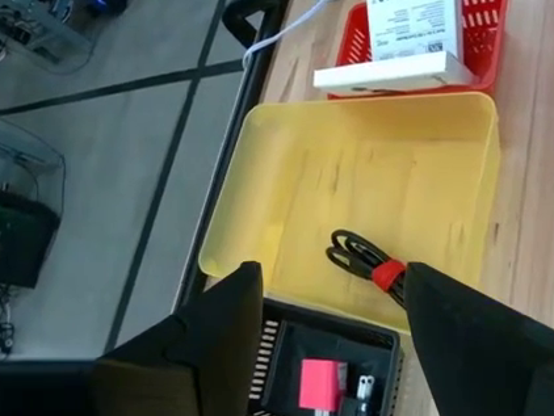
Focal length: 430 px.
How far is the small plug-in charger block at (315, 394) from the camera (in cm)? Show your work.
Real size ≈ 3.5 cm
Edges: (299, 394), (341, 396)
Apparent size = √((341 - 299)² + (396 - 394)²) = 42 px
Distance from the camera = focal length × real size / apparent size = 430 × 3.5 / 42 = 35.8 cm
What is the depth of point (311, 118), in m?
0.44
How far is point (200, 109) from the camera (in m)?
2.12
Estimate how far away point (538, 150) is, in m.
0.34
